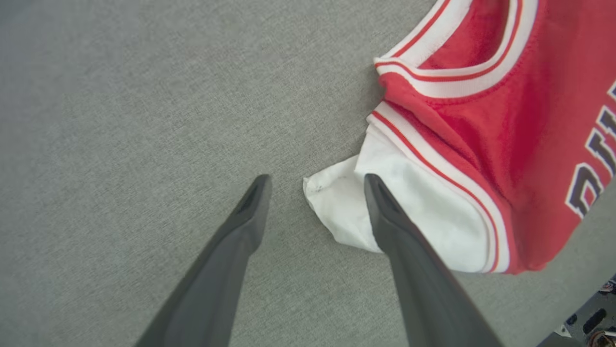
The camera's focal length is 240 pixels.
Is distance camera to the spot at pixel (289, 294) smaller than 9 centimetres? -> No
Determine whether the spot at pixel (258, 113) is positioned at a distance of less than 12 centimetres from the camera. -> No
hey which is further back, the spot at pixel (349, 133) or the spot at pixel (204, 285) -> The spot at pixel (349, 133)
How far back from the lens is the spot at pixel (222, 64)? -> Roughly 16.3 centimetres
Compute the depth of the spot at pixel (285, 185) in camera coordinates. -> Roughly 16.0 centimetres
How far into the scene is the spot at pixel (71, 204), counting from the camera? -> Roughly 15.4 centimetres
